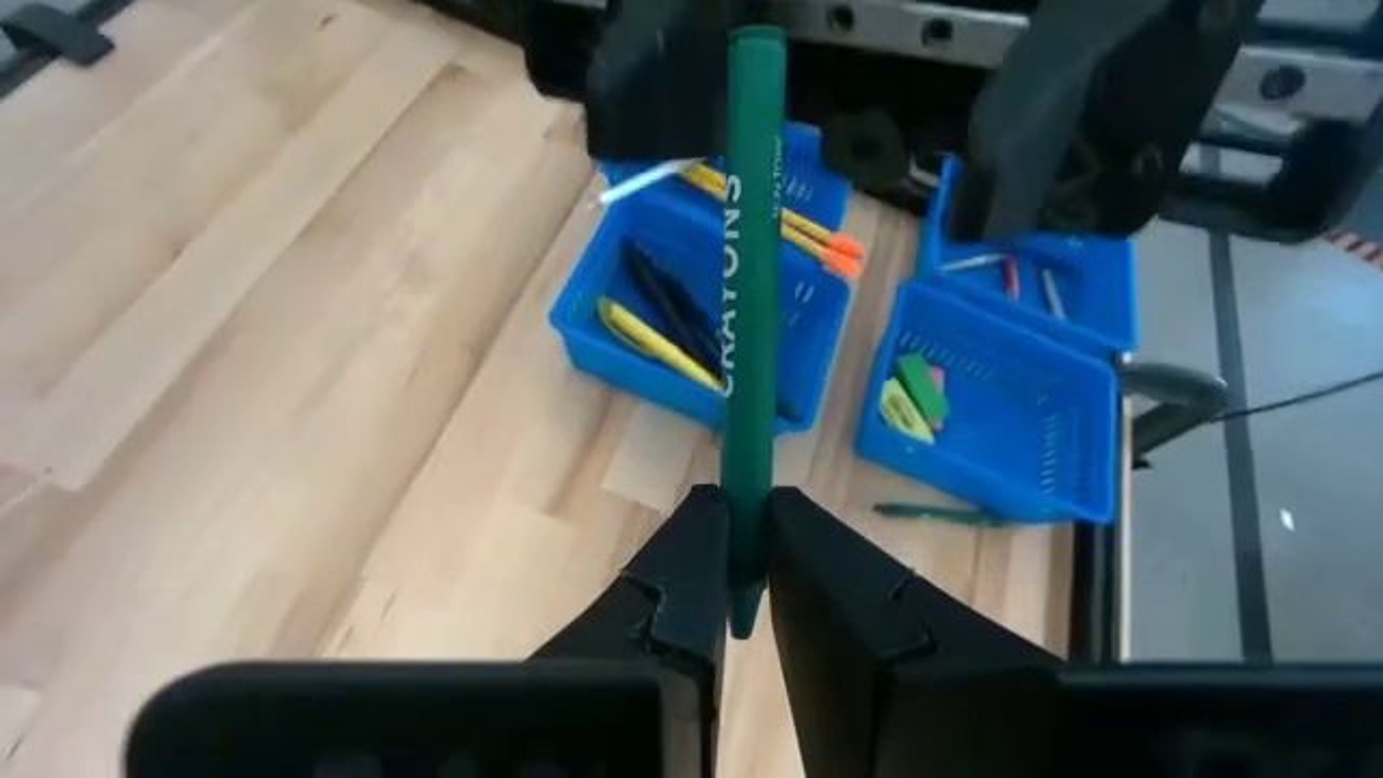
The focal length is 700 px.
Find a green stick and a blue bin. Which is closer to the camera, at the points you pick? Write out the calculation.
Green stick: at (757, 42), depth ≈ 9.2 cm
Blue bin: at (1021, 454), depth ≈ 46.6 cm
Compare the depths: 9.2 < 46.6
Closer to the camera: green stick
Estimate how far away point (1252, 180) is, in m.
0.144
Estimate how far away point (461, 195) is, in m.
0.465
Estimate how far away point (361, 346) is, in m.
0.402
